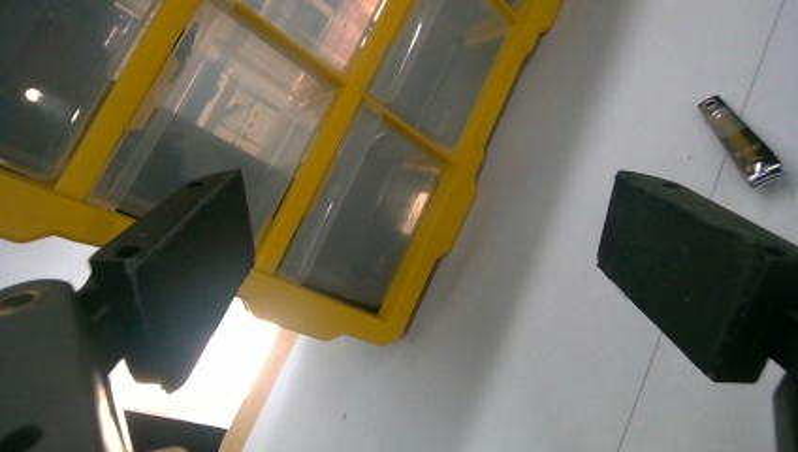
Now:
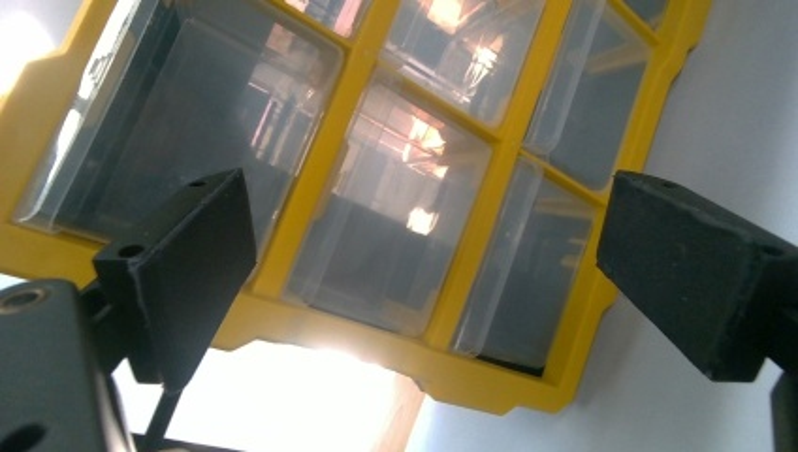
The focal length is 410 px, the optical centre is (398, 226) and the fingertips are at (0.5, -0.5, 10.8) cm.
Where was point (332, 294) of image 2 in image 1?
[139, 202]
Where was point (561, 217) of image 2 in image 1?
[403, 166]
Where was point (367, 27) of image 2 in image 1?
out of view
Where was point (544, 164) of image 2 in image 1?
[387, 112]
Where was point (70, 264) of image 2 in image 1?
out of view
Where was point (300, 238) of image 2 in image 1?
[112, 142]
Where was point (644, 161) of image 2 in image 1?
[493, 126]
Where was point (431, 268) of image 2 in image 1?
[267, 196]
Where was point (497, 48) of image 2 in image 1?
out of view
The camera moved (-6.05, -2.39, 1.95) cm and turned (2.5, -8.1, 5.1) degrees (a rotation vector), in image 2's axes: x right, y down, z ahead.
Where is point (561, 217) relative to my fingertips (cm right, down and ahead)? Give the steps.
In image 1: (403, 166)
Lens distortion: small
Corrected for the turn = (403, 166) rotated by (-2.5, 8.1, -5.1) degrees = (457, 181)
Parallax in x = 457 − 561 = -104 px
Pixels from centre = 457 − 398 = 59 px
Depth = (focal length × move right − pixels from centre × move ahead) / parallax = (410 × (-6.05) − 59 × 1.95) / (-104) = (-2480.5 − 115.05) / (-104) = -2595.55 / (-104) = 25.0 cm
Right of the camera = (x − centre x) × depth / focal length = (561 − 398) × 25.0 / 410 = 9.9 cm
Down from the camera = (y − centre y) × depth / focal length = (217 − 226) × 25.0 / 410 = -0.5 cm
From the fingertips = (right, down, depth) − fingertips = (9.9, -0.5, 25.0) − (0.5, -0.5, 10.8) = (9.4, 0.0, 14.2) cm
Between the fingers? no
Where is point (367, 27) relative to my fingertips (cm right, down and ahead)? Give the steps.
In image 1: out of view, so can't triangulate
Depth by eye ≈ 18.9 cm
Right of the camera = (x − centre x) × depth / focal length = (367 − 398) × 18.9 / 410 = -1.4 cm
Down from the camera = (y − centre y) × depth / focal length = (27 − 226) × 18.9 / 410 = -9.2 cm
From the fingertips = (right, down, depth) − fingertips = (-1.4, -9.2, 18.9) − (0.5, -0.5, 10.8) = (-1.9, -8.7, 8.1) cm
Between the fingers? no
